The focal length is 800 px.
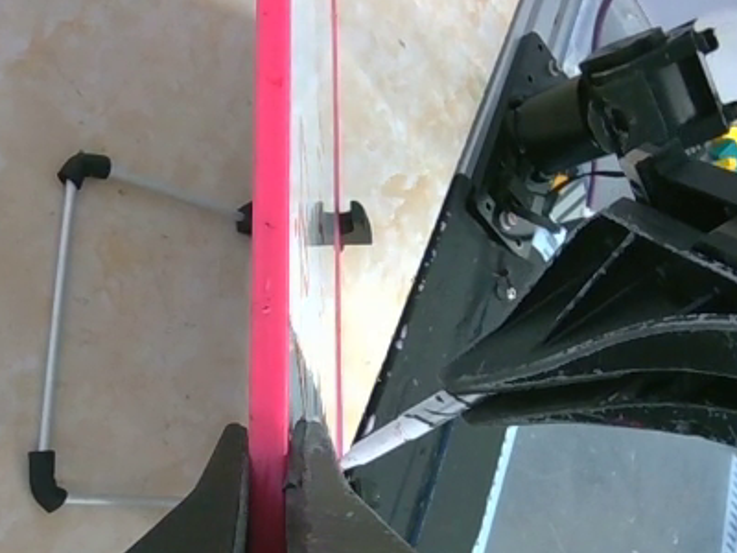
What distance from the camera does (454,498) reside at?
0.501 metres

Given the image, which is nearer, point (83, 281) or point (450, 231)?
point (83, 281)

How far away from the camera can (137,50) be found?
0.390 metres

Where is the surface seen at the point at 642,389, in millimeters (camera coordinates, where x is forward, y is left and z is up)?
(250, -82, -35)

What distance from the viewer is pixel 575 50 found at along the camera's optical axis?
2.475 feet

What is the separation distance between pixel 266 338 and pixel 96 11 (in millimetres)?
310

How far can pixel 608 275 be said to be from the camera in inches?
10.49

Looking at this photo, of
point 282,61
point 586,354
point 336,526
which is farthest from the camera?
point 586,354

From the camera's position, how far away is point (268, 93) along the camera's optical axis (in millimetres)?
139

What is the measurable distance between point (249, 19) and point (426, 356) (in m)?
0.229

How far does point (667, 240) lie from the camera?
0.248 m

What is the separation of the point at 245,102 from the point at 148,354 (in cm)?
15.7

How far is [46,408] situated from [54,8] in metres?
0.183

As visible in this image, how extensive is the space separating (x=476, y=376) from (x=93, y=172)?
195 millimetres

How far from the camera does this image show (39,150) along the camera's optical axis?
33.9cm

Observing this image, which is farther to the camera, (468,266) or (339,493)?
(468,266)

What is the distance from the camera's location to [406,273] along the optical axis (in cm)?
51.7

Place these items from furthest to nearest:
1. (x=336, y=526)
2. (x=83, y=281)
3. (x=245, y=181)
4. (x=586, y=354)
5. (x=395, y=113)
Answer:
(x=395, y=113)
(x=245, y=181)
(x=83, y=281)
(x=586, y=354)
(x=336, y=526)

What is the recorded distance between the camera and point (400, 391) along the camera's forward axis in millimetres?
489

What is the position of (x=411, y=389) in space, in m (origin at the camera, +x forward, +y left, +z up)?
(0.497, -0.025, -0.071)

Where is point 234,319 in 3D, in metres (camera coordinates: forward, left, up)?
(0.401, 0.069, -0.022)

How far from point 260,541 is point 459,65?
0.560 meters
